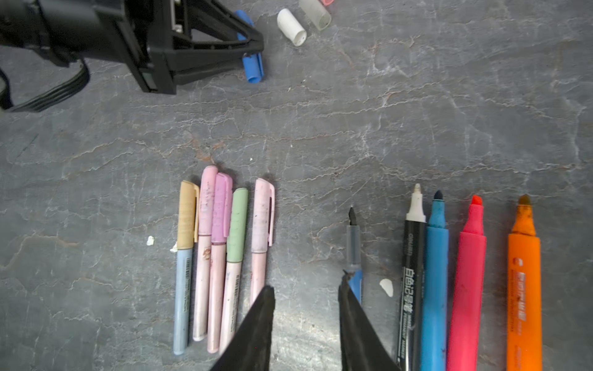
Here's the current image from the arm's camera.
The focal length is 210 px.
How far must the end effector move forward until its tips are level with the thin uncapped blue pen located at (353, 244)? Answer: 6.6 centimeters.
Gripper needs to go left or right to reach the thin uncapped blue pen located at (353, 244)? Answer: Right.
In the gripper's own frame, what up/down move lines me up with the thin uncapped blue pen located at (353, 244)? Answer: Down: 2.9 centimeters.
